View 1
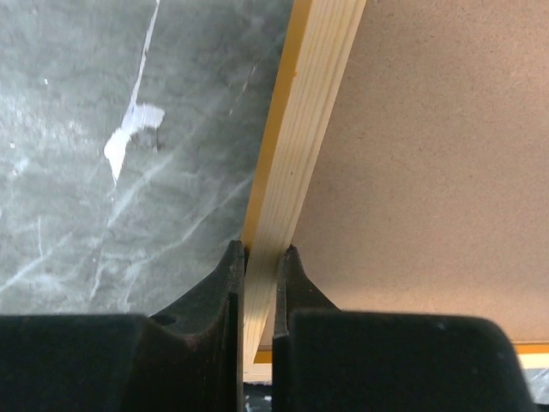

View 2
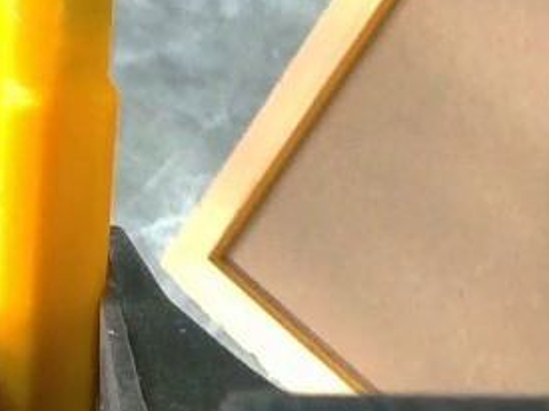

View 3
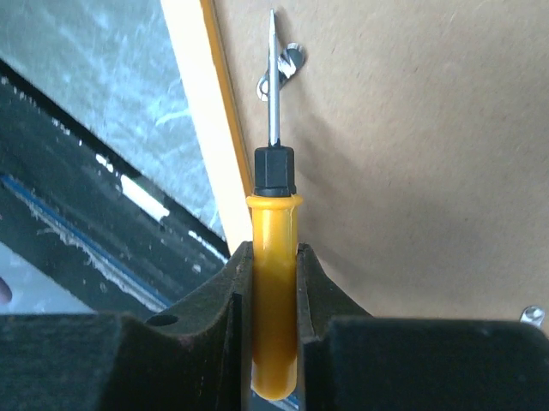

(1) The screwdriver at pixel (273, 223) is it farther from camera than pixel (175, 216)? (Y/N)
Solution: N
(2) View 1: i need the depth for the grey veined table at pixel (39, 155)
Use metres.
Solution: 0.133 m
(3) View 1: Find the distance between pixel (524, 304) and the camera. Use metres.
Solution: 0.217 m
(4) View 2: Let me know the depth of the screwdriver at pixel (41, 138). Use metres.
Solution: 0.094 m
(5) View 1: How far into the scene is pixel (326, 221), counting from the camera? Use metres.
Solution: 0.165 m
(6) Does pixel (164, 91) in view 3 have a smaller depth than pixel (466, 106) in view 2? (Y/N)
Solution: Y
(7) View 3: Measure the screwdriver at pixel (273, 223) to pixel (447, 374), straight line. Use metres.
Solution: 0.092 m
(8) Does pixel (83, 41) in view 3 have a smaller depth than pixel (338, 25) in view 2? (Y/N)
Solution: Y
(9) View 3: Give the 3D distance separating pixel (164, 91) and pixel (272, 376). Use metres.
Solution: 0.124 m
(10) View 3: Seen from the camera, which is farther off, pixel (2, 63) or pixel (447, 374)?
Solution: pixel (2, 63)
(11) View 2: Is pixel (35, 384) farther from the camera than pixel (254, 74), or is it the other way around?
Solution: pixel (254, 74)
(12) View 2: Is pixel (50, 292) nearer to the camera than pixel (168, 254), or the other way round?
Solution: pixel (50, 292)
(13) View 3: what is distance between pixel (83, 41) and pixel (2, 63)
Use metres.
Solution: 0.055 m
